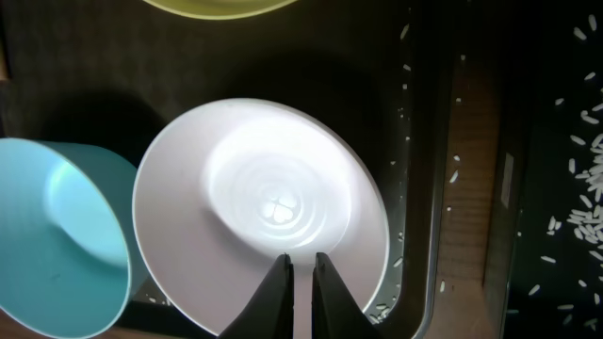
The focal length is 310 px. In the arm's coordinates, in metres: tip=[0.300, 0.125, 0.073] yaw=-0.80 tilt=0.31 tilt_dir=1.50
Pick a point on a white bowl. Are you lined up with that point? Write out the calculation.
White bowl: pixel (256, 188)
Where the gripper would land: (328, 204)
Offset right in the image ≈ -0.042 m
Offset up in the image ≈ 0.006 m
Image right, in the arm's axes = (cos(yaw), sin(yaw)) = (cos(-0.80), sin(-0.80)) = (0.697, -0.717)
Image up, in the arm's axes = (-sin(yaw), cos(yaw)) = (0.717, 0.697)
Move = offset right × image right + offset up × image up = -0.042 × (0.697, -0.717) + 0.006 × (0.717, 0.697) = (-0.025, 0.034) m
Target = tip + move = (0.300, 0.125) + (-0.025, 0.034) = (0.275, 0.159) m
Distance to move = √((-0.025)² + 0.034²) = 0.042 m
Lined up (within 0.02 m)? 0.042 ≥ 0.02, so no
